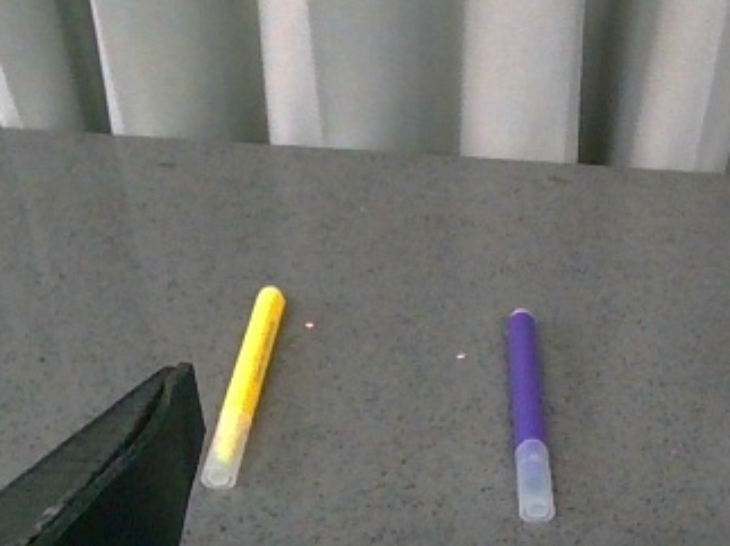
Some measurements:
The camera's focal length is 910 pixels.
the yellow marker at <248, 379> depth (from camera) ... 45.3cm
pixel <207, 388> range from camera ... 46.7cm
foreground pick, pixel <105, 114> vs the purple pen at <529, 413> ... The purple pen at <529, 413>
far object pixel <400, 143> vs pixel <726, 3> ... Pixel <400, 143>
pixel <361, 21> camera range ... 61.9cm
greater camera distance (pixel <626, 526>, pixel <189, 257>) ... Pixel <189, 257>
